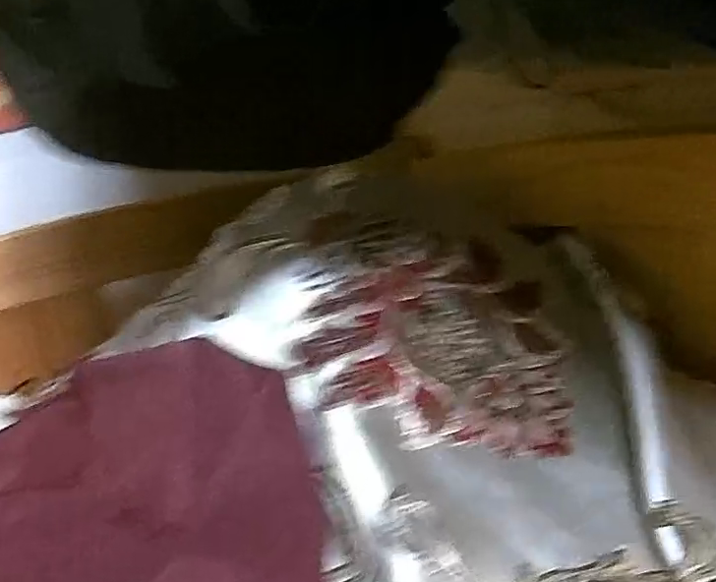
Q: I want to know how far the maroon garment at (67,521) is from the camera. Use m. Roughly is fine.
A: 0.29m.
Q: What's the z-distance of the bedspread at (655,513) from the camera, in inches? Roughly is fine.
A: 10in.
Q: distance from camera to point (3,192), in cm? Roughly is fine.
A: 54cm.
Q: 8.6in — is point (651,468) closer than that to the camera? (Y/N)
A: N.
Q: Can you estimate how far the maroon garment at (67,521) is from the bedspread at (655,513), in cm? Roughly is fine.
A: 25cm.
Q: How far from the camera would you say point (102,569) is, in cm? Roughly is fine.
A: 27cm.
